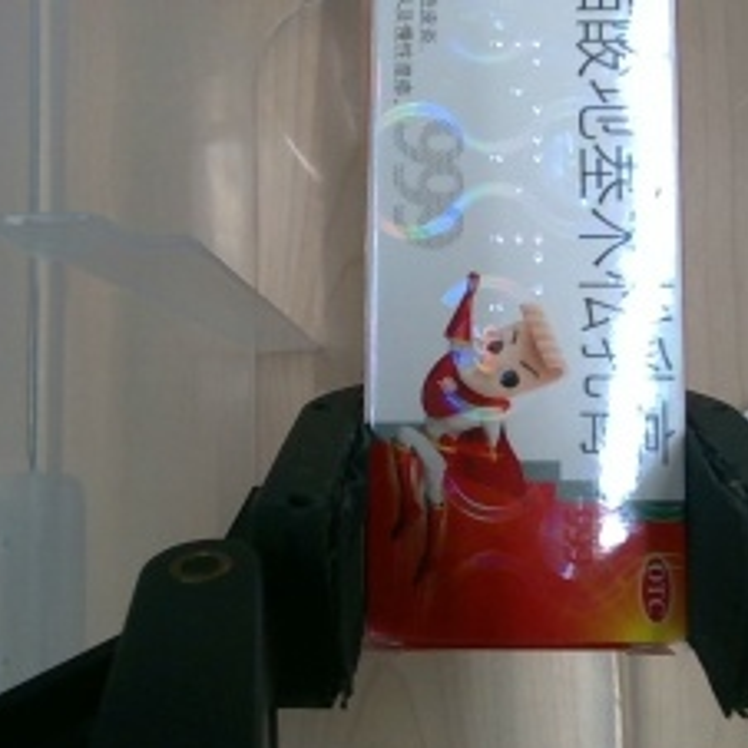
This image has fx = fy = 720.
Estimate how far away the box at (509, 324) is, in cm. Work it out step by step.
True span ~ 4.0 cm
Edges: (372, 324), (680, 324)
Span in the image = 680 - 372 = 308 px
Distance from the camera = focal length * true span / span in the image = 720 * 4.0 / 308 = 9.4 cm
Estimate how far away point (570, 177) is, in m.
0.094
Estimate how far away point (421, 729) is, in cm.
17.0
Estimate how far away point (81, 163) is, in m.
0.177
